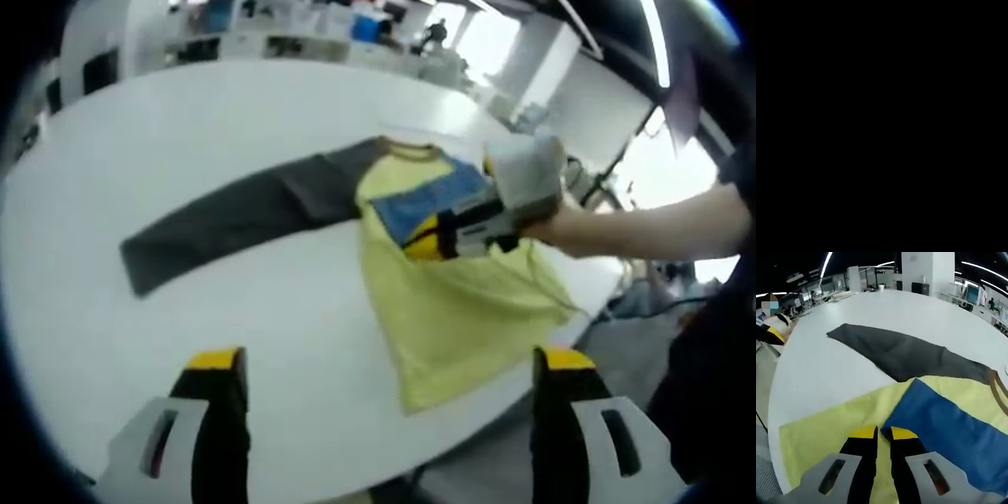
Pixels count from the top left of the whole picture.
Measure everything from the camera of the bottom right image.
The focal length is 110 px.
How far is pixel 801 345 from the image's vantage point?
0.976 ft

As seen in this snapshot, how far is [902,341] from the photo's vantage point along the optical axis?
9.48 inches

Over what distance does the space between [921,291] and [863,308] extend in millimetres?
2148

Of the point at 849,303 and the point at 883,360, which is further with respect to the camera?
the point at 849,303

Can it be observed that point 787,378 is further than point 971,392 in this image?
Yes

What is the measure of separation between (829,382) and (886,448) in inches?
5.54

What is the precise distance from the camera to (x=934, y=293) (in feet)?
5.706

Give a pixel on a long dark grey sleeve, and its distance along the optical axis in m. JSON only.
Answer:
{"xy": [906, 354], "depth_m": 0.208}

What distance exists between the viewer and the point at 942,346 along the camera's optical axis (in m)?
0.222

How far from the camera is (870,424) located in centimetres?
11.9

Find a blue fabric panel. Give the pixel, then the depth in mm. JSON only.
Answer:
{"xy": [964, 430], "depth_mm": 104}

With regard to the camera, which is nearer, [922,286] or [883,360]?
[883,360]

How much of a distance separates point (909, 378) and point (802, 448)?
197mm

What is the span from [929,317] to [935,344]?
0.686 feet

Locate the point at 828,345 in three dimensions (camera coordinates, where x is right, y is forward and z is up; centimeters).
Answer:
(-14.3, 26.3, 8.6)

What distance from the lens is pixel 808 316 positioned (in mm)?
631

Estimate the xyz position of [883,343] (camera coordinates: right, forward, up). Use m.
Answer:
(0.003, 0.240, 0.077)

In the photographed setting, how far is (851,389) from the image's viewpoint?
6.63 inches

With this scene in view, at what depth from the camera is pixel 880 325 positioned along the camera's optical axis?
1.012 ft
